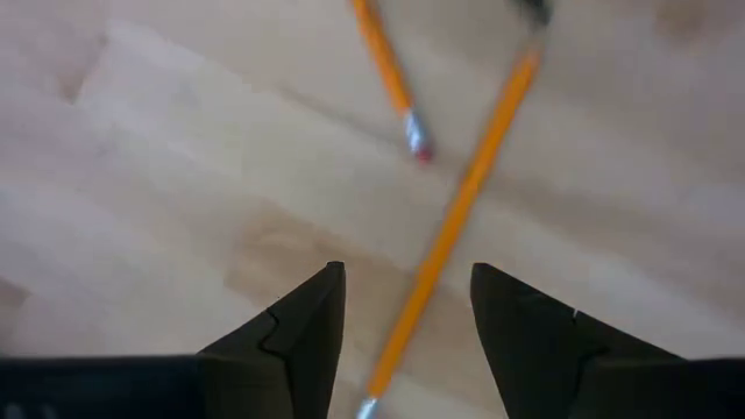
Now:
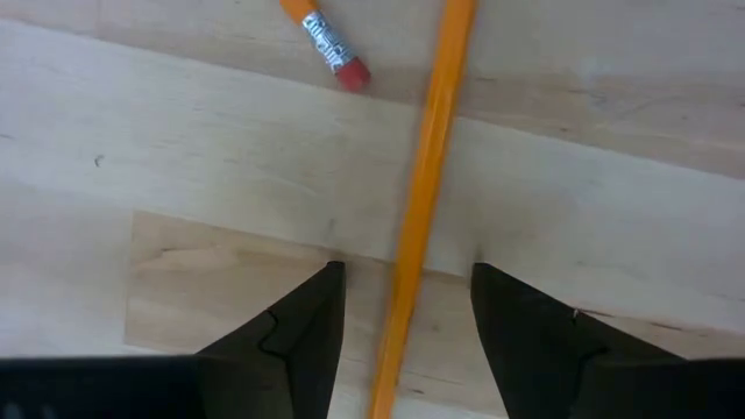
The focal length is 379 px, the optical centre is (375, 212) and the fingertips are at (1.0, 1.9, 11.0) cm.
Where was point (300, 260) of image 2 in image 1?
[355, 257]
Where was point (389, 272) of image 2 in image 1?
[410, 281]
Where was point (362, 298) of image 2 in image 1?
[385, 295]
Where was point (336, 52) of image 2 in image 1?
[418, 136]
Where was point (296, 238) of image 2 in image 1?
[357, 242]
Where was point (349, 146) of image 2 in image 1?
[410, 197]
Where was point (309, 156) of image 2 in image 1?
[382, 196]
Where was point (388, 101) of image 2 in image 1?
[439, 178]
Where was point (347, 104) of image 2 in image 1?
[414, 170]
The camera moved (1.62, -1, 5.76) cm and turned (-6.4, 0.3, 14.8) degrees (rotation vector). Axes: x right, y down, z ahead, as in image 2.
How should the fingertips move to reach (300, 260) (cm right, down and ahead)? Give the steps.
In image 1: (355, 257)
Lens distortion: small
Without the rotation = (355, 257) rotated by (6.4, -0.3, -14.8) degrees = (360, 219)
Parallax in x = 360 - 300 = 60 px
Pixels from centre = 360 - 375 = -15 px
Depth = (focal length × move right - pixels from centre × move ahead) / parallax = (379 × 1.62 - (-15) × 5.76) / 60 = (613.98 - (-86.4)) / 60 = 700.38 / 60 = 11.7 cm
Right of the camera = (x - centre x) × depth / focal length = (300 - 375) × 11.7 / 379 = -2.3 cm
Down from the camera = (y - centre y) × depth / focal length = (260 - 212) × 11.7 / 379 = 1.5 cm
From the fingertips = (right, down, depth) - fingertips = (-2.3, 1.5, 11.7) - (1.0, 1.9, 11.0) = (-3.3, -0.4, 0.7) cm
Between the fingers? maybe
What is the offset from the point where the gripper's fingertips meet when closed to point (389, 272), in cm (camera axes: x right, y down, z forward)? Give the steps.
In image 1: (410, 281)
Lens distortion: small
Without the rotation = (410, 281) rotated by (6.4, -0.3, -14.8) degrees = (418, 228)
Parallax in y = 228 - 272 = -44 px
Pixels from centre = 228 - 212 = 16 px
Depth = (focal length × move down - pixels from centre × move ahead) / parallax = (379 × (-1) - 16 × 5.76) / (-44) = (-379 - 92.16) / (-44) = -471.16 / (-44) = 10.7 cm
Right of the camera = (x - centre x) × depth / focal length = (389 - 375) × 10.7 / 379 = 0.4 cm
Down from the camera = (y - centre y) × depth / focal length = (272 - 212) × 10.7 / 379 = 1.7 cm
From the fingertips = (right, down, depth) - fingertips = (0.4, 1.7, 10.7) - (1.0, 1.9, 11.0) = (-0.6, -0.2, -0.3) cm
Between the fingers? yes
